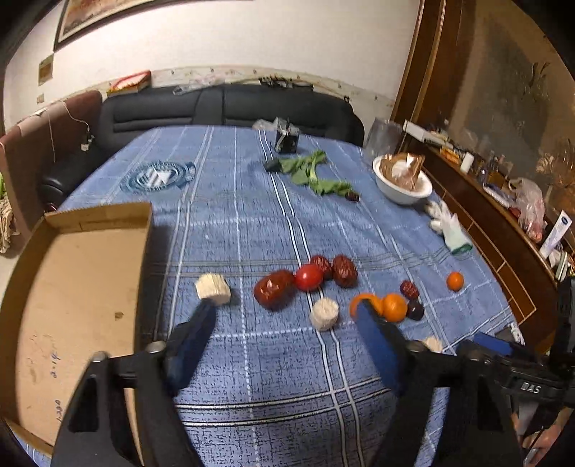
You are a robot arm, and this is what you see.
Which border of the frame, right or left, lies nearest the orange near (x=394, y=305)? right
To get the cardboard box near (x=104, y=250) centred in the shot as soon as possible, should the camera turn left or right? left
